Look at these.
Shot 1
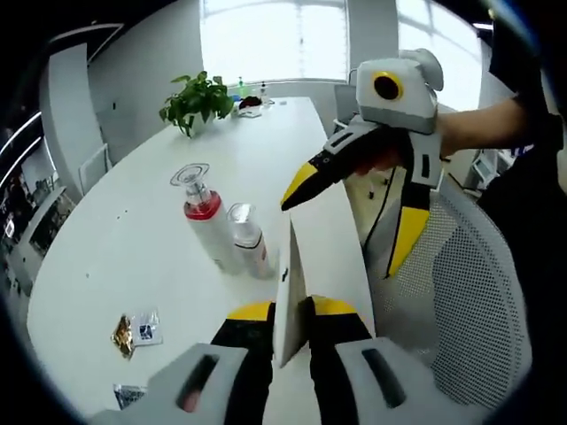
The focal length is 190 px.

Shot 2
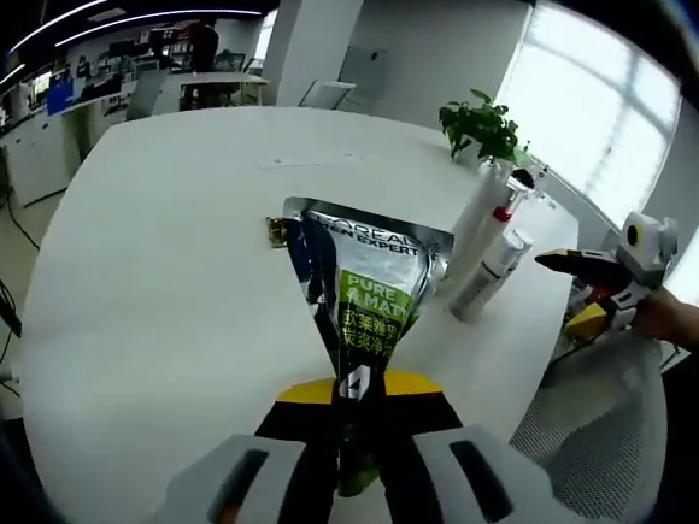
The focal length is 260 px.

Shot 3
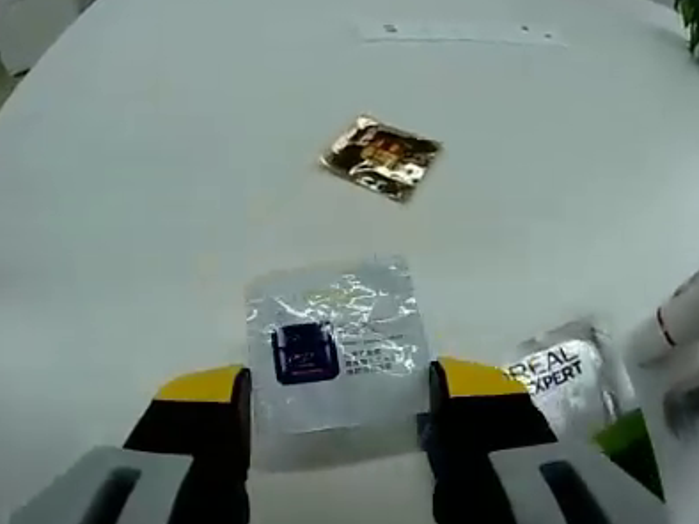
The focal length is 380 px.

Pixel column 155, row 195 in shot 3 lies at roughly 0.221 m from the camera.
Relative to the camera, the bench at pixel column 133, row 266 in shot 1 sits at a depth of 0.267 m.
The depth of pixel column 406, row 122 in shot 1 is 0.128 m.
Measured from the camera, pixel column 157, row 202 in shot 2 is 0.304 m away.
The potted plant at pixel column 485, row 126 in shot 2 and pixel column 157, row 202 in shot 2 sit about 1.032 m from each other.
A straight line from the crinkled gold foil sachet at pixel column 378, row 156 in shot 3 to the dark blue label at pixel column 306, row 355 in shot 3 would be 0.162 m long.
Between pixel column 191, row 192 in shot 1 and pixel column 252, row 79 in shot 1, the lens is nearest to pixel column 191, row 192 in shot 1.
